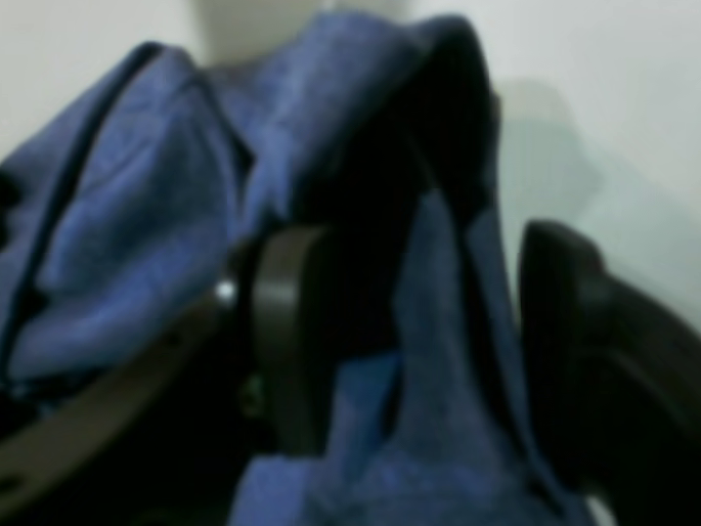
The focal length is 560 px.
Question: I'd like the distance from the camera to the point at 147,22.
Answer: About 8.2 inches

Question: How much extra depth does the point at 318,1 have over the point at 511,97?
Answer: About 1.4 inches

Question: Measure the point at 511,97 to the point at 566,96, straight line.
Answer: About 0.5 inches

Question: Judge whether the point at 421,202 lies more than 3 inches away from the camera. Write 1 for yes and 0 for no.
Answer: 1

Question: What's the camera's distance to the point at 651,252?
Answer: About 4.2 inches

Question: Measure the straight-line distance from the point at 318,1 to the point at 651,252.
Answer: About 4.4 inches

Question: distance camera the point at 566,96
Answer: About 4.7 inches

